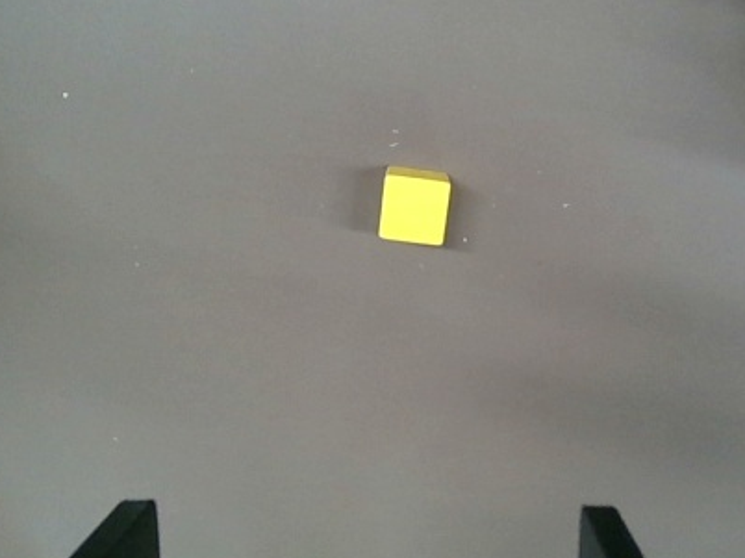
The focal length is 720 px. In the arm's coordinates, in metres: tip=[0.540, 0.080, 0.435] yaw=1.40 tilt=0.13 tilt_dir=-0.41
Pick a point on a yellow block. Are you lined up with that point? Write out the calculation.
Yellow block: at (416, 195)
Going straight down, the gripper lands at: (418, 218)
Error right in the image: about -0.002 m
Error up in the image: about 0.018 m
Image right, in the arm's axes = (cos(yaw), sin(yaw)) = (cos(1.40), sin(1.40)) = (0.170, 0.985)
Image up, in the arm's axes = (-sin(yaw), cos(yaw)) = (-0.985, 0.170)
Move = error right * image right + error up * image up = -0.002 * (0.170, 0.985) + 0.018 * (-0.985, 0.170) = (-0.018, 0.001) m
New position = tip + move = (0.540, 0.080) + (-0.018, 0.001) = (0.522, 0.081) m
Distance to move = sqrt((-0.018)^2 + 0.001^2) = 0.018 m
Lined up (within 0.02 m)? 0.018 < 0.02, so yes
